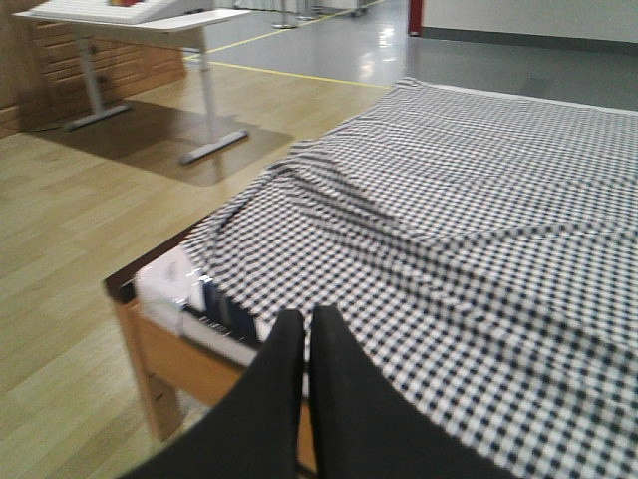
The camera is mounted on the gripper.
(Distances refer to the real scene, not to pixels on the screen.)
The Euclidean distance from point column 573, row 184 to point column 63, row 236 measures one hundred ninety-two centimetres.
The distance between the lens and point column 63, row 236 is two hundred nine centimetres.
The z-distance from the camera to point column 109, row 230 is two hundred eleven centimetres.
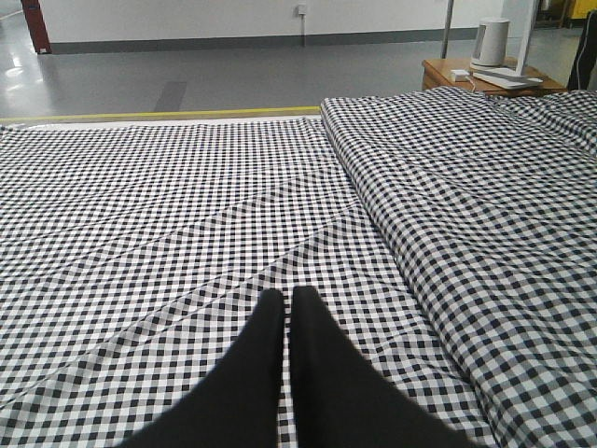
The Euclidean distance from point column 97, row 84 to point column 175, row 323 measures three hundred fifty-four centimetres.
The distance between the lens and point column 367, row 109 is one hundred thirty-three centimetres.
The z-distance from the camera to point column 306, row 221 is ninety-six centimetres.
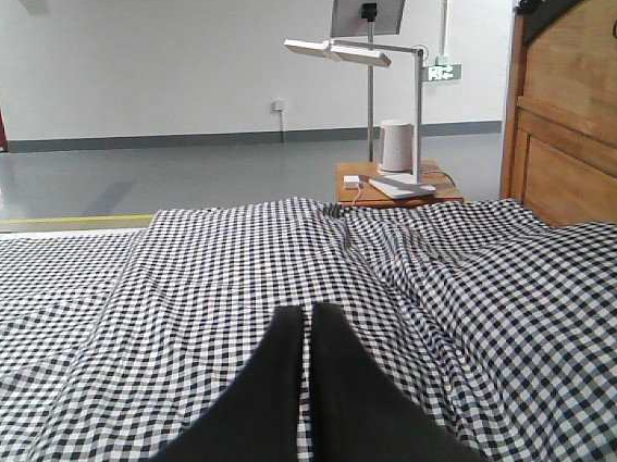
The Euclidean distance from point column 251, row 379 to point column 534, row 226 measures one hundred thirty-four centimetres.
The distance between the lens and point column 251, row 379 is nine centimetres.
The z-distance from the camera to point column 534, row 226 is one hundred thirty centimetres.
